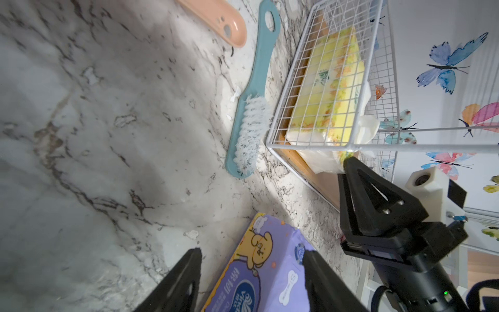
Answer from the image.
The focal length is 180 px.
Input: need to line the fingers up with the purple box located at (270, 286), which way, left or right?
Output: right
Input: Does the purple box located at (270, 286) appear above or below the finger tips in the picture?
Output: below
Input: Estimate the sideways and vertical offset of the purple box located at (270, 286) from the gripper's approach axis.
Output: 1.2 cm right / 3.7 cm down
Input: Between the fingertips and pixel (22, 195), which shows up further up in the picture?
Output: pixel (22, 195)
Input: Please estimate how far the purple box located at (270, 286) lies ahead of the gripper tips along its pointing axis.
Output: 0.7 cm
